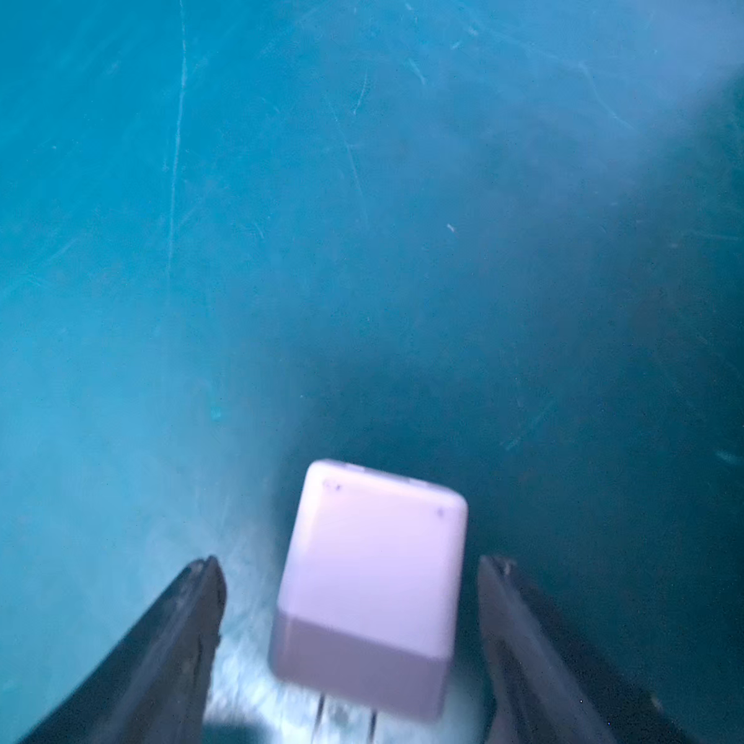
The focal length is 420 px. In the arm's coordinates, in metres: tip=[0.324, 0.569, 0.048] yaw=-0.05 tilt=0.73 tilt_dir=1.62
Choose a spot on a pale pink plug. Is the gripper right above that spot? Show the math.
Pale pink plug: at (372, 580)
Spot straight below the gripper: (358, 604)
Error right in the picture ~ 0.004 m
Error up in the picture ~ 0.006 m
Picture right, in the arm's axes = (cos(yaw), sin(yaw)) = (cos(-0.05), sin(-0.05)) = (0.999, -0.050)
Picture up, in the arm's axes = (-sin(yaw), cos(yaw)) = (0.050, 0.999)
Move = error right * picture right + error up * picture up = 0.004 * (0.999, -0.050) + 0.006 * (0.050, 0.999) = (0.004, 0.006) m
Goal = tip + move = (0.324, 0.569) + (0.004, 0.006) = (0.328, 0.575) m
Length of the move = sqrt(0.004**2 + 0.006**2) = 0.007 m
Lined up (within 0.02 m)? 0.007 < 0.02, so yes
